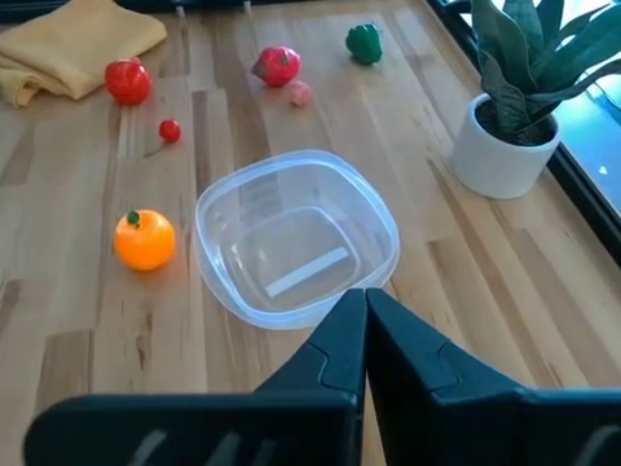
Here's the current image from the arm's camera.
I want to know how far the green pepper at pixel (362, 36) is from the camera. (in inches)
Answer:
23.0 inches
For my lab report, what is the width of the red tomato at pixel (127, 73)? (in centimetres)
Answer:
5.3 centimetres
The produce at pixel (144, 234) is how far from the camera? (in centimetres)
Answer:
37.2 centimetres
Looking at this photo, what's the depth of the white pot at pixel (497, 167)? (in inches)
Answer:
18.0 inches
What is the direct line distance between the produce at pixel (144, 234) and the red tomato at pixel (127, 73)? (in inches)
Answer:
10.1 inches
